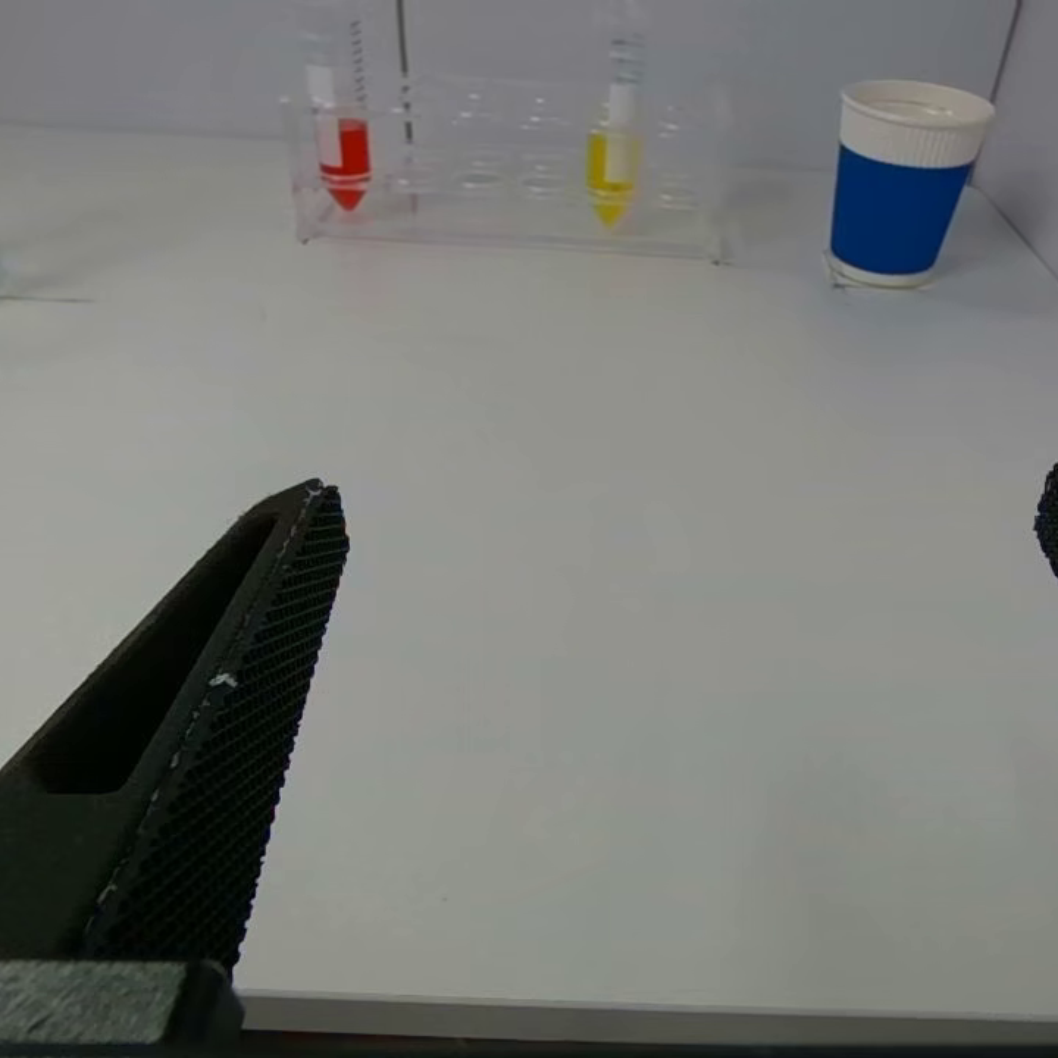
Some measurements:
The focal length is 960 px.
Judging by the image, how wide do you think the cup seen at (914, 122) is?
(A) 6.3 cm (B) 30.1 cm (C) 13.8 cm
(A)
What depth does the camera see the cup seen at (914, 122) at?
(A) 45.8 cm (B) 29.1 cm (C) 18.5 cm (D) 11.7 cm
(A)
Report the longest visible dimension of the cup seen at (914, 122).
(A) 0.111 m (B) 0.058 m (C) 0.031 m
(A)
